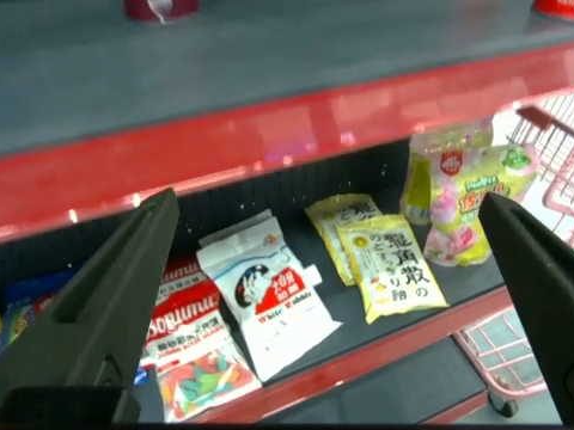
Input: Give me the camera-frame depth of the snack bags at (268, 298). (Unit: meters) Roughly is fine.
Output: 0.57 m.
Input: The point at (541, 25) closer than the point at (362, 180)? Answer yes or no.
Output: Yes.
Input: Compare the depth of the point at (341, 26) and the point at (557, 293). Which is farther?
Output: The point at (341, 26).
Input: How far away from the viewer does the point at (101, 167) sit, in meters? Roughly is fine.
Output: 0.22 m.
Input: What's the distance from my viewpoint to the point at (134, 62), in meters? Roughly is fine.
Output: 0.28 m.
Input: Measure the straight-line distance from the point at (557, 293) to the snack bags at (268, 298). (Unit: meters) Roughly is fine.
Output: 0.51 m.
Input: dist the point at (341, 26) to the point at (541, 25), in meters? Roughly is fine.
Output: 0.16 m.
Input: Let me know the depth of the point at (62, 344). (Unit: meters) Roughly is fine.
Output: 0.07 m.
